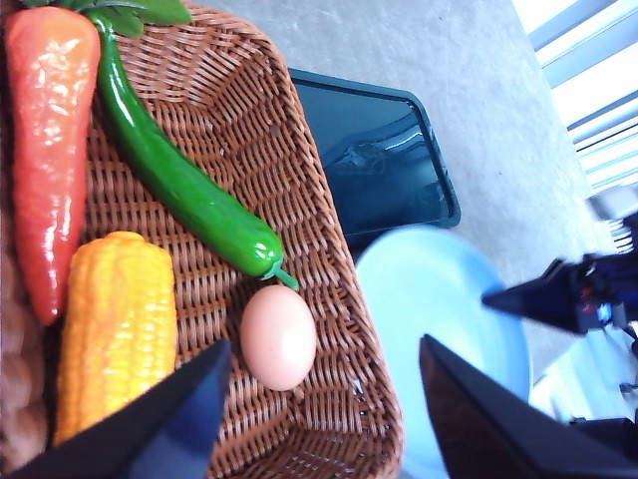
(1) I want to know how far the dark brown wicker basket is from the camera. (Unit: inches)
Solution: ~11.9 in
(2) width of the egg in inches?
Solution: ~1.7 in
